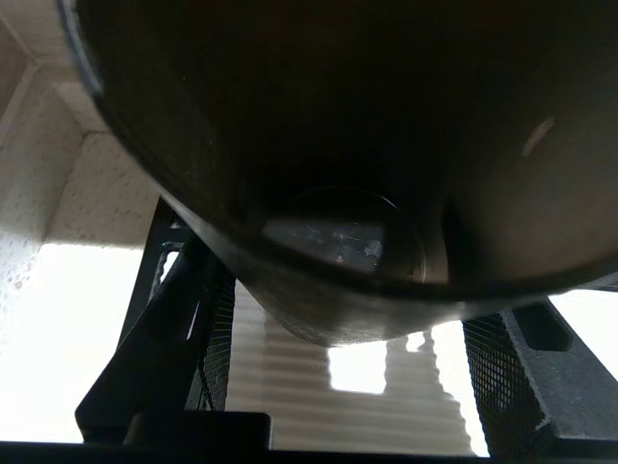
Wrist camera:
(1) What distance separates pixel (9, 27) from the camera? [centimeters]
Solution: 22.8
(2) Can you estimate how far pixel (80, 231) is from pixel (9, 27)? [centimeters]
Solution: 11.6
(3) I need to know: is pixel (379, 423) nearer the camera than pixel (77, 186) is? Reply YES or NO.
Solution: YES
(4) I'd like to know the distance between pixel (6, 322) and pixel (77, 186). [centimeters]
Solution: 8.7
